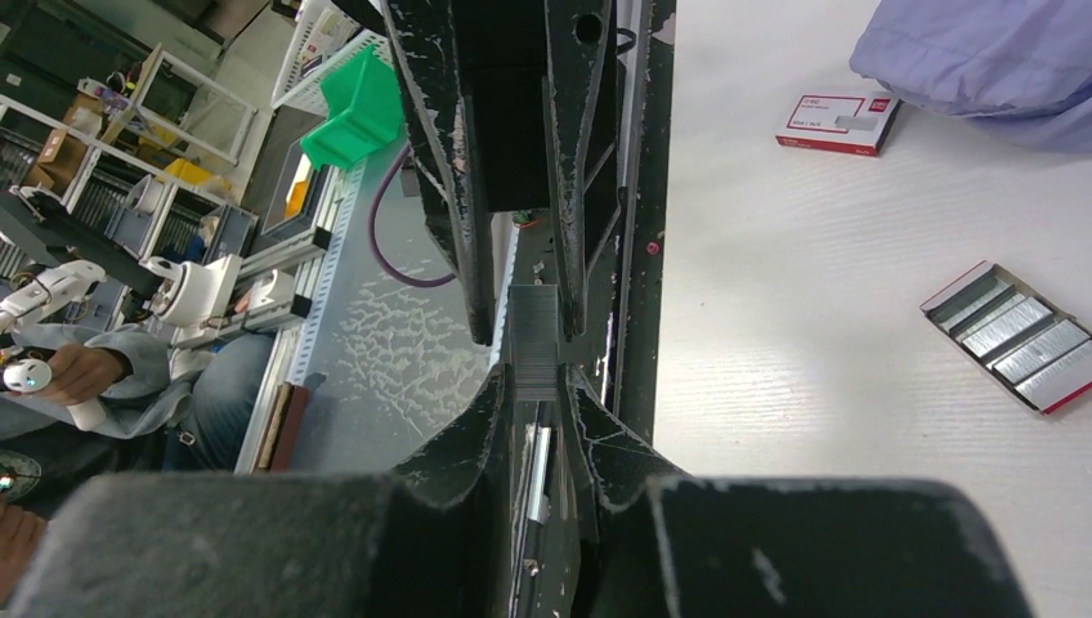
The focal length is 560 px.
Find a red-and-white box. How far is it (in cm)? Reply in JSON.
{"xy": [840, 121], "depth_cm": 36.4}
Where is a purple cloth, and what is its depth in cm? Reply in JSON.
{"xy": [984, 61], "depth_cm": 26.7}
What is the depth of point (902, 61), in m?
0.299
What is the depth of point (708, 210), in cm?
41.9
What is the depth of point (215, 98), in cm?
441.6
